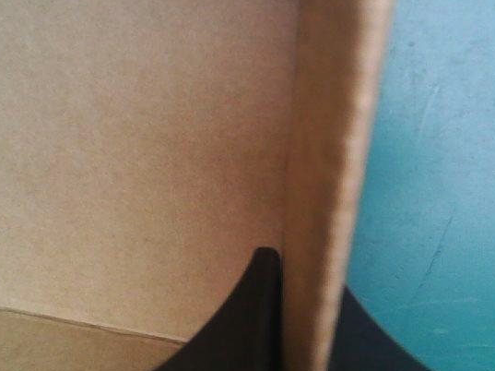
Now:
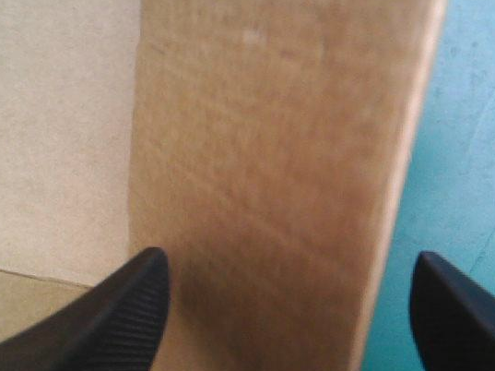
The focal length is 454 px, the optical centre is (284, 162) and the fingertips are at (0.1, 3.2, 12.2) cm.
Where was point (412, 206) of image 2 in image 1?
[366, 207]
